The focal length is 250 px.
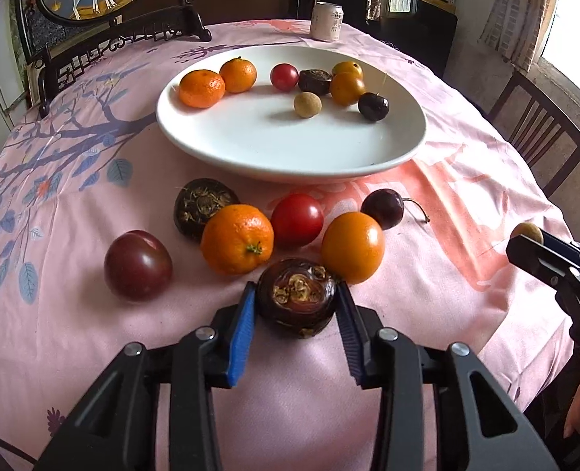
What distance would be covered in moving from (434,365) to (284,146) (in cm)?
17.7

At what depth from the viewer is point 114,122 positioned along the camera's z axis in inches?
8.22

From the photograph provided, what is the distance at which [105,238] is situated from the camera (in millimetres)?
140

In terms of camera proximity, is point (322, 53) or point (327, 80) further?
point (322, 53)

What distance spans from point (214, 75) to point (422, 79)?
34.6cm

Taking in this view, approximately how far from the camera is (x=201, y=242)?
0.118 m

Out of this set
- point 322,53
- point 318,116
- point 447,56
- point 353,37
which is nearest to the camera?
point 318,116

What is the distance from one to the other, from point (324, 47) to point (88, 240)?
46.3 centimetres

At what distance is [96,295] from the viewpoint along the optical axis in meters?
0.119

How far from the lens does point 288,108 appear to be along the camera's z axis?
0.218m

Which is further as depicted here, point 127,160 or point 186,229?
point 127,160

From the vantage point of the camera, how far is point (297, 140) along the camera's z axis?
0.193 meters

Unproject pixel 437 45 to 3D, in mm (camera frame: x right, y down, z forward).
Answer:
(855, -1096, 918)

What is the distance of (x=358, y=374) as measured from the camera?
7.1 centimetres

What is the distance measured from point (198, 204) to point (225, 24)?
0.650m

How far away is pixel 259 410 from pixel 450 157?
0.275 metres

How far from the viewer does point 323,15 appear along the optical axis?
34.8 centimetres

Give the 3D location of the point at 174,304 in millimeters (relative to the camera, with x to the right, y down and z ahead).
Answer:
(-65, 39, 125)

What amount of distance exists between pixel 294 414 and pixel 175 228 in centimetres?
13.1

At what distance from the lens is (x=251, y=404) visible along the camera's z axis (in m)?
0.101

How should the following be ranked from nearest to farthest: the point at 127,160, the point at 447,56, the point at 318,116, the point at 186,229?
the point at 186,229, the point at 127,160, the point at 318,116, the point at 447,56

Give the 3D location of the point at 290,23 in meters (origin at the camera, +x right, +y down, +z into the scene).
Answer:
(-0.002, -0.572, 0.487)

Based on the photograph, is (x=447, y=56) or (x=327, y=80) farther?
(x=447, y=56)
